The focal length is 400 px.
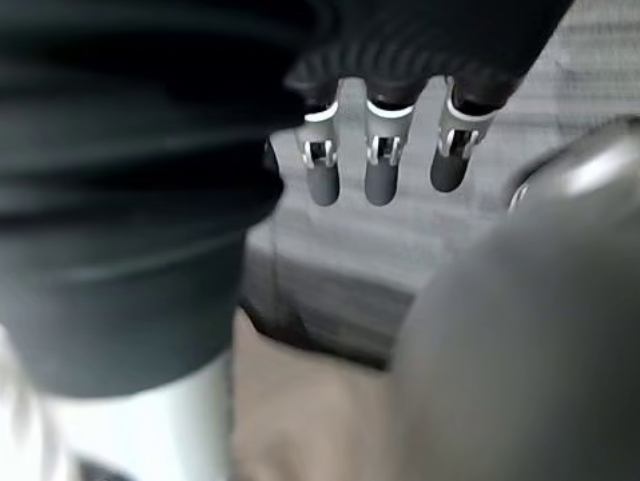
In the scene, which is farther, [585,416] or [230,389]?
[585,416]

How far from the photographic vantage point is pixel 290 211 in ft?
2.718

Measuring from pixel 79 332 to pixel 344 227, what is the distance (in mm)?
705

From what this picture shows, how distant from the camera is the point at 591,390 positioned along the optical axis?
0.121 metres

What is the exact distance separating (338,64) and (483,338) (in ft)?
0.389

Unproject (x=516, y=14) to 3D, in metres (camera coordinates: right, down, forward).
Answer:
(0.034, -0.039, 0.070)

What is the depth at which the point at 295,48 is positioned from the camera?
6.2 cm

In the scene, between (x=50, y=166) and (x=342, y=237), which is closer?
(x=50, y=166)

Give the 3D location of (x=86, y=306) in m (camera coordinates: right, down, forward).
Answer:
(-0.036, 0.010, 0.063)

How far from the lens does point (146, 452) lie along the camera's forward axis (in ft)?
0.259

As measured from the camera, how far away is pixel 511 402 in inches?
5.16

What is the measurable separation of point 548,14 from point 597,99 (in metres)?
0.541

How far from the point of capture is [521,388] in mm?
131

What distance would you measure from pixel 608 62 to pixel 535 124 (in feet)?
0.332

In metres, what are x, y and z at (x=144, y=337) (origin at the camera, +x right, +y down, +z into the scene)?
(-0.030, 0.017, 0.069)

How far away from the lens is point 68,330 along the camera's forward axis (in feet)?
0.214

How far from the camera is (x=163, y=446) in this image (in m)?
0.080

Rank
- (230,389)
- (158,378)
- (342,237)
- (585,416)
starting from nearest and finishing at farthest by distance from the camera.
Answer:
(158,378) < (230,389) < (585,416) < (342,237)

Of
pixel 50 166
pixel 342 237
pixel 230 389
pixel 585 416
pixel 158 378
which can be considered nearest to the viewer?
pixel 50 166

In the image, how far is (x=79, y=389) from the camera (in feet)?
0.235

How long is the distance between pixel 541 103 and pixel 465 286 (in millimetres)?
479

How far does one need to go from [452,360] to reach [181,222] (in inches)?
4.95

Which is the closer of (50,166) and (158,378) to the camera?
(50,166)
